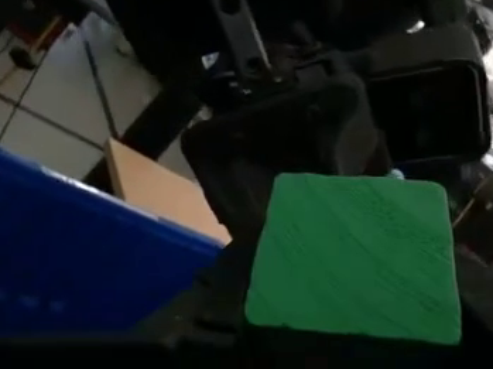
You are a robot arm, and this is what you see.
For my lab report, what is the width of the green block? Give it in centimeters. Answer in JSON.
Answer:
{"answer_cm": 3.2}
